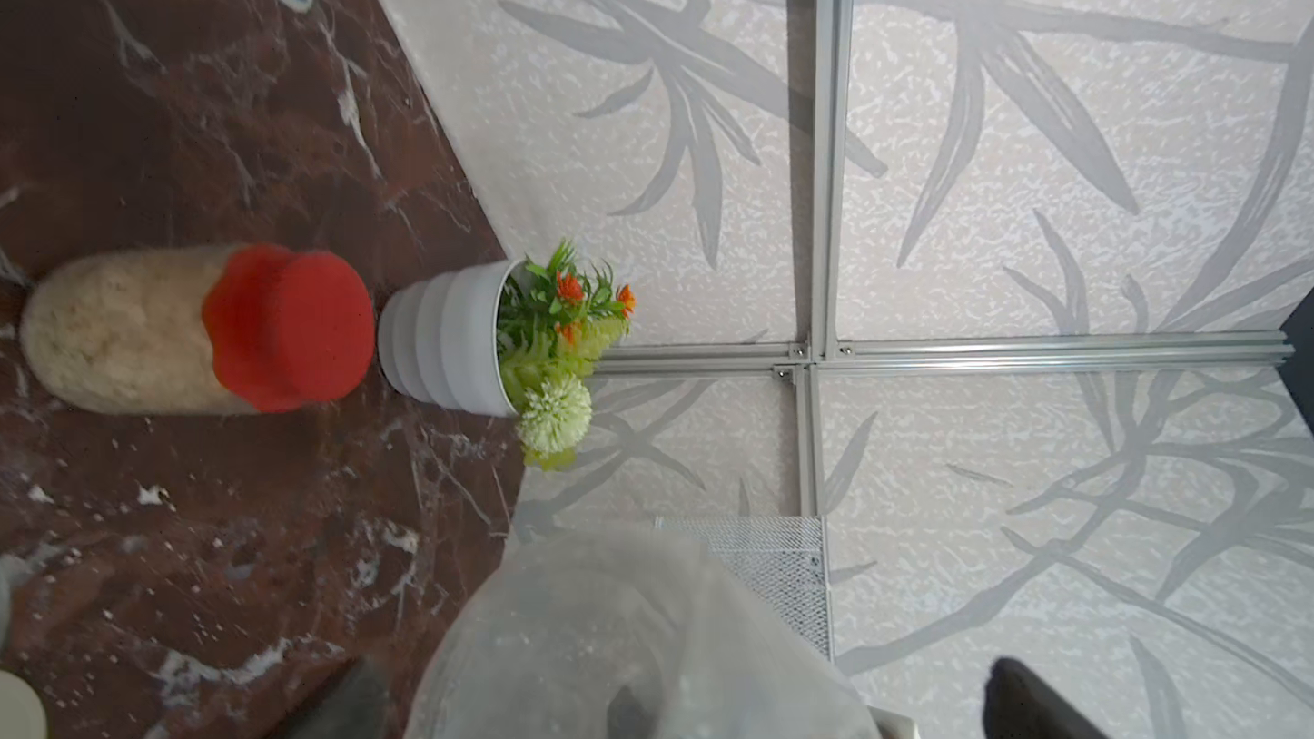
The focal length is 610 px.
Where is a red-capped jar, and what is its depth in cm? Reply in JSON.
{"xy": [199, 331], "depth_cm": 25.3}
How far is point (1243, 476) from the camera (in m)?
0.695
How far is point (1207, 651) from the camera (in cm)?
60.6
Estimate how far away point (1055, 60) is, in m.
0.546
